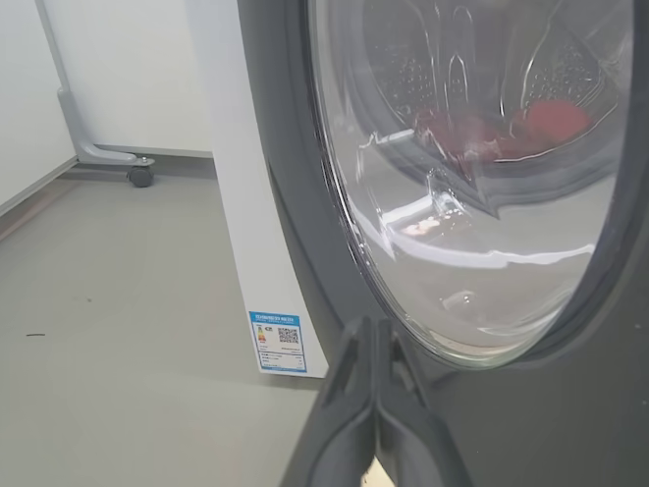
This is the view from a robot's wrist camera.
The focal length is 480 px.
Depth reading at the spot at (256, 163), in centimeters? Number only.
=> 47.7
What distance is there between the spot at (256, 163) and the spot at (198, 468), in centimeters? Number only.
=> 31.3
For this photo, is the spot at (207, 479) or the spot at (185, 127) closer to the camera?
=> spot at (207, 479)
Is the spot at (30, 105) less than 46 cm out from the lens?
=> no
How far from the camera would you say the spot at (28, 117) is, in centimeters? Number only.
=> 103.8
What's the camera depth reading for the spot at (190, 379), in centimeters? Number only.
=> 56.9
